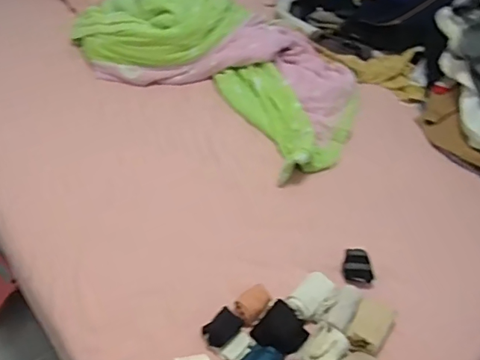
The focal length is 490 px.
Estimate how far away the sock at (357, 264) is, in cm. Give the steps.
Edge pixels: (358, 248), (358, 285)
True size ~ 7.7 cm
Apparent size = 285 - 248 = 37 px
Distance from the camera = focal length * true size / apparent size = 490 * 7.7 / 37 = 102.0 cm
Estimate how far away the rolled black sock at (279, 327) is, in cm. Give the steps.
Edge pixels: (291, 308), (259, 345)
True size ~ 9.3 cm
Apparent size = sqrt((291 - 259)**2 + (345 - 308)**2) = 49 px
Distance from the camera = focal length * true size / apparent size = 490 * 9.3 / 49 = 93.0 cm
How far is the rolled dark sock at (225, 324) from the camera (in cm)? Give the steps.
Edge pixels: (207, 344), (237, 315)
True size ~ 8.0 cm
Apparent size = sqrt((237 - 207)**2 + (344 - 315)**2) = 42 px
Distance from the camera = focal length * true size / apparent size = 490 * 8.0 / 42 = 93.3 cm
